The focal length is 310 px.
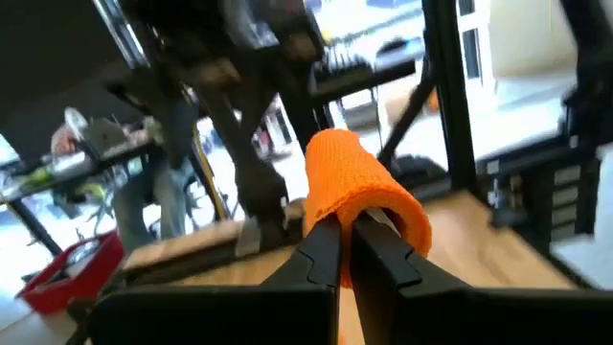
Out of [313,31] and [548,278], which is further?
[548,278]

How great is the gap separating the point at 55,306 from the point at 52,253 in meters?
0.69

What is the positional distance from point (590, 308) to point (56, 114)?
4.08 m

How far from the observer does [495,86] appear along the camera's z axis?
10.239ft

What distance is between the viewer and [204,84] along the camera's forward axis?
0.28m

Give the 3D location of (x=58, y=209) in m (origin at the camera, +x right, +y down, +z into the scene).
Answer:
(-2.527, 0.339, 3.091)

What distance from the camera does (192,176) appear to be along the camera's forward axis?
2.38 metres

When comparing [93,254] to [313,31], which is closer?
[313,31]

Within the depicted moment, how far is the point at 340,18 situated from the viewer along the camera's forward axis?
3.11 m

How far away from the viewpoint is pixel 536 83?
9.322 feet

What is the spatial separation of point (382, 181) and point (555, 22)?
154.27 inches

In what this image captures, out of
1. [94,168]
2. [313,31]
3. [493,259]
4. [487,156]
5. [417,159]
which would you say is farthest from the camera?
[94,168]

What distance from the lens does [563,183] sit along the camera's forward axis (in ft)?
1.86

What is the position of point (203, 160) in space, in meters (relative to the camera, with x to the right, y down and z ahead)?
(-0.801, -0.116, 2.344)

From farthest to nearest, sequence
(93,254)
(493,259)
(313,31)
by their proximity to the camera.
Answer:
(93,254), (493,259), (313,31)

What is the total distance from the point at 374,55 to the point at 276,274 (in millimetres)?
993

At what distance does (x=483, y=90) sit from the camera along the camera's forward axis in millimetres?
3164

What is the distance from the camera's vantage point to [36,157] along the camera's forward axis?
323.6 centimetres

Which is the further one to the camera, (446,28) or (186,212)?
(186,212)

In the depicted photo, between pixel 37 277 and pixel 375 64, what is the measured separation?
2768 millimetres

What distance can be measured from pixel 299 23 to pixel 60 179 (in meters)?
2.37

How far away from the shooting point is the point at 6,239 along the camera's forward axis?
3.11m

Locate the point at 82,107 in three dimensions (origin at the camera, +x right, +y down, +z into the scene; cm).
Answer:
(-230.7, -69.3, 312.3)
